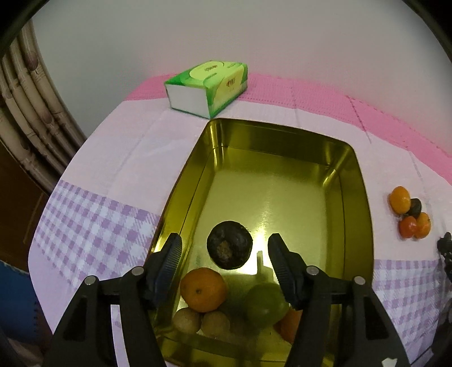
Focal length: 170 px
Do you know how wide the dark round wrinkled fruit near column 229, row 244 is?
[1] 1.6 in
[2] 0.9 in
[1]
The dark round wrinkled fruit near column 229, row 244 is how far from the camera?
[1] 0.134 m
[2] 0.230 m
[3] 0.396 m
[1]
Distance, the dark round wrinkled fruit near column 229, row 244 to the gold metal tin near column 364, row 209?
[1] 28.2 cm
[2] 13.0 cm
[2]
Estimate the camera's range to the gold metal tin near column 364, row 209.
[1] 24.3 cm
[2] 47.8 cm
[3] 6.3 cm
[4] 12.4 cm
[4]
